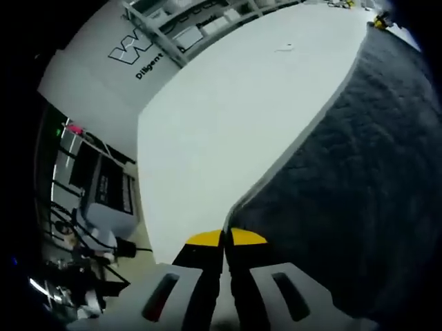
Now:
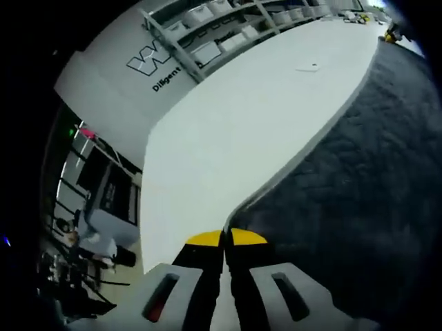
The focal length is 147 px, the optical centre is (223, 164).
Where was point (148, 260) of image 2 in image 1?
[153, 226]
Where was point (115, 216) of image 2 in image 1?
[111, 207]
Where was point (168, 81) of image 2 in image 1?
[151, 67]
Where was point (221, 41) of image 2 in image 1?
[203, 24]
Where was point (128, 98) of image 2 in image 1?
[112, 89]
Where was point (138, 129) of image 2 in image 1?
[124, 118]
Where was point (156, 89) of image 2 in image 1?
[139, 77]
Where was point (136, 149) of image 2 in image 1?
[124, 138]
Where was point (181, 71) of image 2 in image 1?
[164, 57]
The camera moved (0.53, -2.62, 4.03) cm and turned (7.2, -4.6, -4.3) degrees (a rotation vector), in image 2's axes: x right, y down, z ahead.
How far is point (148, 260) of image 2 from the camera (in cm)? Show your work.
Match in image 1: (153, 226)
Lens distortion: too large to triangulate
Estimated depth: about 17.4 cm
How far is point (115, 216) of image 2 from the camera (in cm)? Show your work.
Match in image 1: (111, 207)
Lens distortion: too large to triangulate
Estimated depth: about 135.3 cm
